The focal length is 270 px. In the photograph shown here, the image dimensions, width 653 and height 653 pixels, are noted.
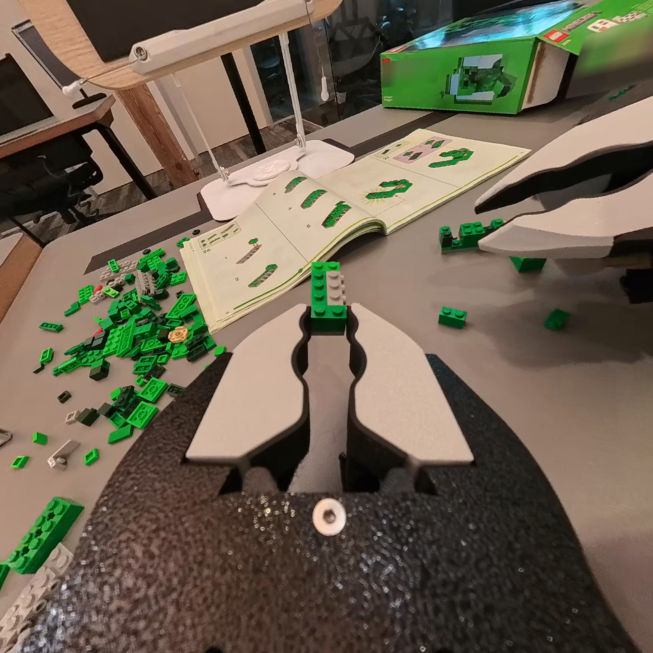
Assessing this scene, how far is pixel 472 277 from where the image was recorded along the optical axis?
0.699ft

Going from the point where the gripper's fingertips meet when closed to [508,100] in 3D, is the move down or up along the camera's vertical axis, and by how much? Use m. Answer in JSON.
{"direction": "up", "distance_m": 0.296}

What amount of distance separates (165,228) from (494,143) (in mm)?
456

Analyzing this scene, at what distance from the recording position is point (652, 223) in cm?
11.1

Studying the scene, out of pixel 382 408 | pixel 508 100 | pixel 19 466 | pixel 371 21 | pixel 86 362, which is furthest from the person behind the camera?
pixel 371 21

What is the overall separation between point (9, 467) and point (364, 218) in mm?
338

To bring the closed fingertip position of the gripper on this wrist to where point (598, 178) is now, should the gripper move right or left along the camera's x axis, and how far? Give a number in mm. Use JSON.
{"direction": "right", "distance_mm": 153}

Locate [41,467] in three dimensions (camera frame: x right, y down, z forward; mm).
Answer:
(-199, 99, 191)

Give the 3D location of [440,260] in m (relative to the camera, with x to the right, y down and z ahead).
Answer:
(0.097, -0.056, 0.234)

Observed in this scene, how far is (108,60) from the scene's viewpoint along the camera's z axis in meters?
0.281

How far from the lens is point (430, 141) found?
1.253 feet

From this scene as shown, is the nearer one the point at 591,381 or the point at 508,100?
the point at 591,381

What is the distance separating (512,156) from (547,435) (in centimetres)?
31.3

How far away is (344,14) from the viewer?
91.03 inches

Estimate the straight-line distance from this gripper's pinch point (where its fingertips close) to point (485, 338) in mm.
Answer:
110

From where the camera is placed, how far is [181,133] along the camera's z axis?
2.963 metres

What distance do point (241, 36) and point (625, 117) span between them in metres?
0.366

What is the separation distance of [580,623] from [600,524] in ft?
0.372

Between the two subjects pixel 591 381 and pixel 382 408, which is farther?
pixel 591 381

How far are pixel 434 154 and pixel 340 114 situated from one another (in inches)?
121.23

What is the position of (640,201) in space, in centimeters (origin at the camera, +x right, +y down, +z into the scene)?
(13.3, -5.3, 11.6)

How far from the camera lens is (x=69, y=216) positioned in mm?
1839

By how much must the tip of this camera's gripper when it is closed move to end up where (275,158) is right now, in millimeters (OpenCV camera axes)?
(-87, -278, 324)

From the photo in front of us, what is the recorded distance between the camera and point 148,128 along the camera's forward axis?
1857mm

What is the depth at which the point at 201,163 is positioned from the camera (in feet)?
9.686

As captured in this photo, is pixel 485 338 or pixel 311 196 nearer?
pixel 485 338

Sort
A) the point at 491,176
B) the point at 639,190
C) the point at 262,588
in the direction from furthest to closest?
the point at 491,176 > the point at 639,190 > the point at 262,588
